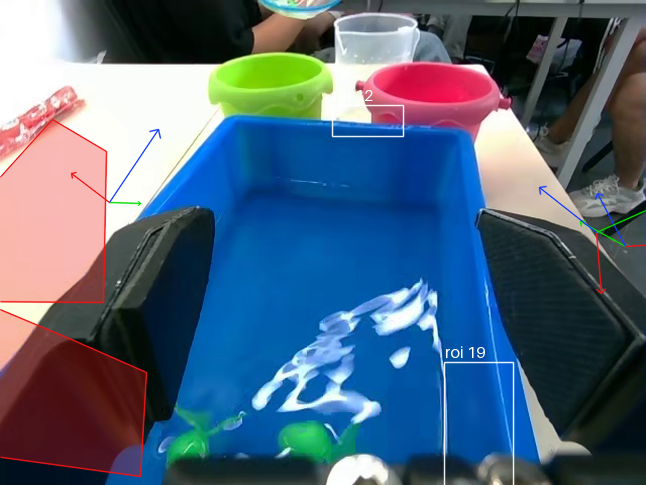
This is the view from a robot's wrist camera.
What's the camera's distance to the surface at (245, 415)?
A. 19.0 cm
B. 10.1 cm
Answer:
A
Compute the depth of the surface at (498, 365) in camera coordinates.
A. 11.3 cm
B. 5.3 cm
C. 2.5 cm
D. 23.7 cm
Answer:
A
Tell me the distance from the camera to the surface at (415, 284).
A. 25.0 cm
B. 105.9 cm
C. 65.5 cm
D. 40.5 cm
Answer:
A
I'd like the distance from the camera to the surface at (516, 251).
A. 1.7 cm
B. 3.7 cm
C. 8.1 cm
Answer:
C
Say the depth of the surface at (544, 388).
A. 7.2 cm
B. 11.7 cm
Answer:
A
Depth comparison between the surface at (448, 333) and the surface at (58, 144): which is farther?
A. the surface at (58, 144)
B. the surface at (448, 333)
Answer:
A
